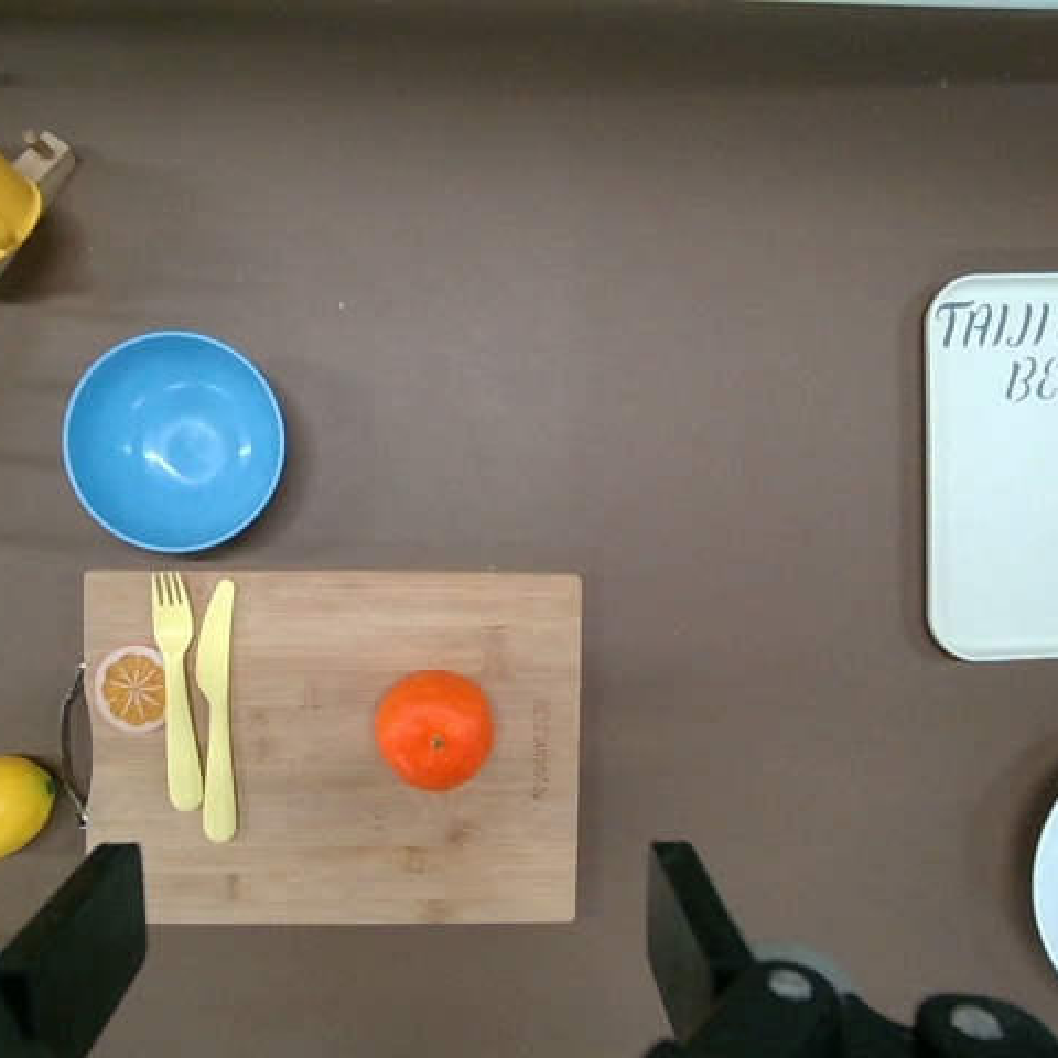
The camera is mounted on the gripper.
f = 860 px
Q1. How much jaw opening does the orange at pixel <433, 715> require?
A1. 7.2 cm

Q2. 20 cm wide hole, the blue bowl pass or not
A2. Yes

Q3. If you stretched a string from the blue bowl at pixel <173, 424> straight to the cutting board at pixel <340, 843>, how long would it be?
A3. 30.2 cm

